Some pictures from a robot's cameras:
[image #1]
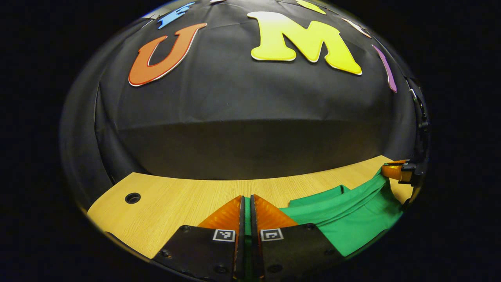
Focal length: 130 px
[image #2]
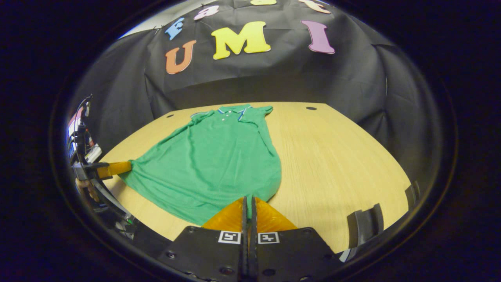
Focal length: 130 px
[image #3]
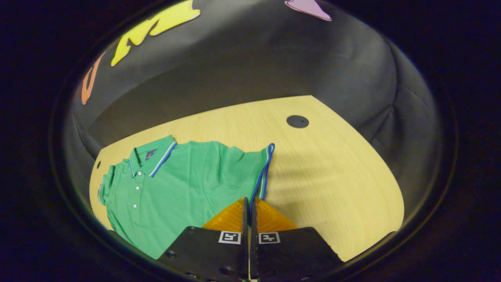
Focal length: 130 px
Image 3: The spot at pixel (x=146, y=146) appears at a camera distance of 0.258 meters.
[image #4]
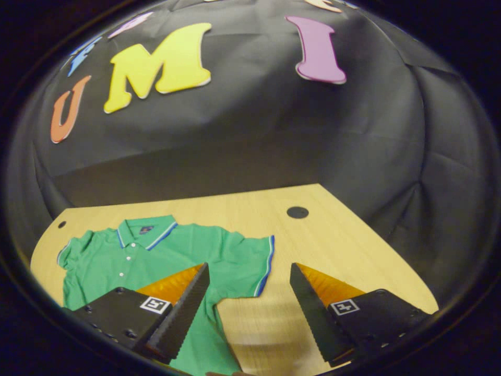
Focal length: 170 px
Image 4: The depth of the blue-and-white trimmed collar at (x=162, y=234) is 0.321 meters.
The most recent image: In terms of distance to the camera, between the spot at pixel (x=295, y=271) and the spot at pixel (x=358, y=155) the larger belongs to the spot at pixel (x=358, y=155).
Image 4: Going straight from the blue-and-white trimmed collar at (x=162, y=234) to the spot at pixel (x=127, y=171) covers 0.255 meters.
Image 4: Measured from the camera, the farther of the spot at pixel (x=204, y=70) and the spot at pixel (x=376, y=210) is the spot at pixel (x=376, y=210).
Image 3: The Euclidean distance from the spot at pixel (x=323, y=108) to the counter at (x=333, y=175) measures 0.236 meters.
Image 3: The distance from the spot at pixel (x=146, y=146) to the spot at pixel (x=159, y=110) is 0.132 meters.
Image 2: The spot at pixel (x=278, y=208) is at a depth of 0.154 meters.
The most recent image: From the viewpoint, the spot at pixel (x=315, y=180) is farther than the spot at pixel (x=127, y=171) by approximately 0.114 meters.
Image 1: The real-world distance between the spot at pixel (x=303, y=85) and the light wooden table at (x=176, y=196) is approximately 0.401 meters.
